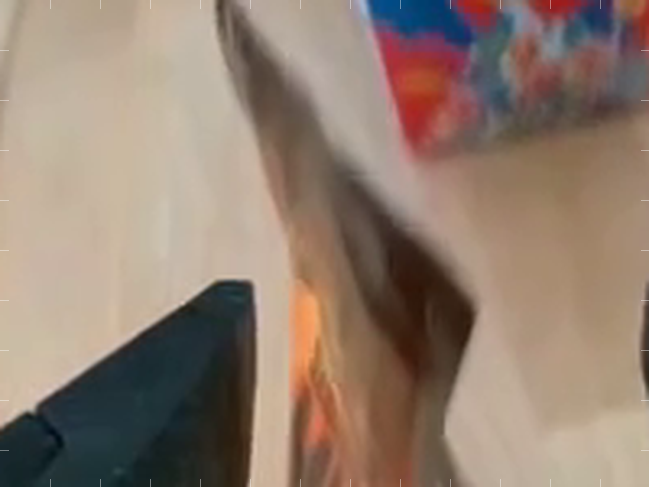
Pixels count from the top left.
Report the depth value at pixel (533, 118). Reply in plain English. Around 27.5cm.
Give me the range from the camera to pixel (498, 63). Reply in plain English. It's roughly 26.3cm from the lens.
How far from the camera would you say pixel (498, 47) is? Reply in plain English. Depth: 26.0cm.
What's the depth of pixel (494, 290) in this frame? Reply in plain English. Its depth is about 24.8cm.
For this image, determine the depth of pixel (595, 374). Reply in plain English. Looks like 22.5cm.
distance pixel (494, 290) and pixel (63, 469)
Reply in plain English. Around 19.0cm, point to point.
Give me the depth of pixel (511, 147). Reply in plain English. 28.1cm or so.
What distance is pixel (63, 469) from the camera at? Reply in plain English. Roughly 6.7cm.
